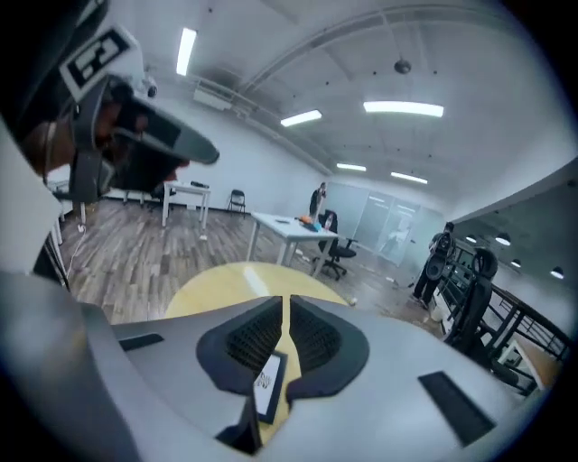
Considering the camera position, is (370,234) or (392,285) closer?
(392,285)

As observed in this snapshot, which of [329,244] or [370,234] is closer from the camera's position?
[329,244]

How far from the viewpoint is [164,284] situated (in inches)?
39.45

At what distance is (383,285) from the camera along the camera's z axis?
2357 millimetres

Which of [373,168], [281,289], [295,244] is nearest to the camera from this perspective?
[281,289]

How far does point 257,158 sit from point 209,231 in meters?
3.08

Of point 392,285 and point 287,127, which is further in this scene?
point 287,127

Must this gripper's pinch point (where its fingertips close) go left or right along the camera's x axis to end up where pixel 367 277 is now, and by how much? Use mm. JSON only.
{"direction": "right", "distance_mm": 1711}

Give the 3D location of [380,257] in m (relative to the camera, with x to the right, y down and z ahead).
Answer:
(3.621, 1.113, 4.602)

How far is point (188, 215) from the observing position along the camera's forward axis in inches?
114.37

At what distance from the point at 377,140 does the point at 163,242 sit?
5956mm

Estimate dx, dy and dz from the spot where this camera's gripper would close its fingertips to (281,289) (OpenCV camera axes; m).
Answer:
(-0.013, 0.180, 0.395)

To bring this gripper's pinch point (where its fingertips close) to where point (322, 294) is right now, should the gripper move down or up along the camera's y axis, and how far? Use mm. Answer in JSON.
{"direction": "down", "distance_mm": 224}

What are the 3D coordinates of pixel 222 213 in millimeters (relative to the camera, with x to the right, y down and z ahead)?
(-1952, -470, 3958)

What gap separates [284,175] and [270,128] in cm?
187.3

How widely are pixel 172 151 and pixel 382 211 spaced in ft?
19.90

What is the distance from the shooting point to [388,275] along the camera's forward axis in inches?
117.15

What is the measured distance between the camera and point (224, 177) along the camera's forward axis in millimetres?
3858

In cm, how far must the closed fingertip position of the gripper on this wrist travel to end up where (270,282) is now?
44.7

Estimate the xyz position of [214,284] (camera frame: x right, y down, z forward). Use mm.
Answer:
(-242, 189, 412)

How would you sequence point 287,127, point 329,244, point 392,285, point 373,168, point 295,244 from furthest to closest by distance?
point 373,168 → point 287,127 → point 392,285 → point 295,244 → point 329,244

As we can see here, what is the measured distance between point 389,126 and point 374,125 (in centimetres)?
43.1

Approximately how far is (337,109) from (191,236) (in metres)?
4.53

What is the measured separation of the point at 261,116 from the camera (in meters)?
3.30

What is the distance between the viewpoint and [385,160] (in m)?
4.43

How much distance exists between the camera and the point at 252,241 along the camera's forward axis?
1.50 metres

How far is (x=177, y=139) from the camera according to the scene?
10.1 cm
